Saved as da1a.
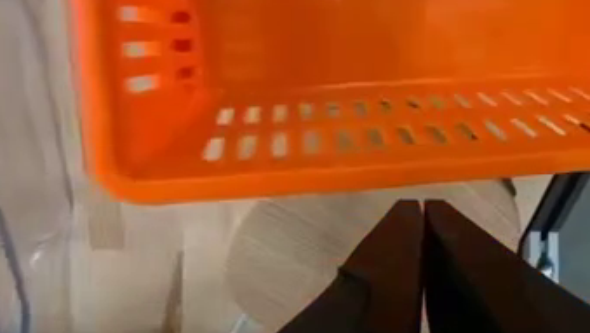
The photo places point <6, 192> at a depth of 27.9 cm.
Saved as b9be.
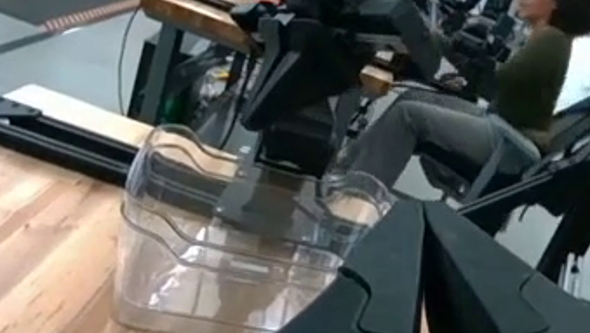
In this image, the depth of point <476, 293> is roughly 6.7 cm.
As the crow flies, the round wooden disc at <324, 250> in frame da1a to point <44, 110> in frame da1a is 13.6 cm.
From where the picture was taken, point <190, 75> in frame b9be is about 221.5 cm away.
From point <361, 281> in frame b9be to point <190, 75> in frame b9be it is 221.1 cm.
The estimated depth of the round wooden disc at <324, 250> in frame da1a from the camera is 27.2 cm.
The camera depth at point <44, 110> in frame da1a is 25.1 cm.
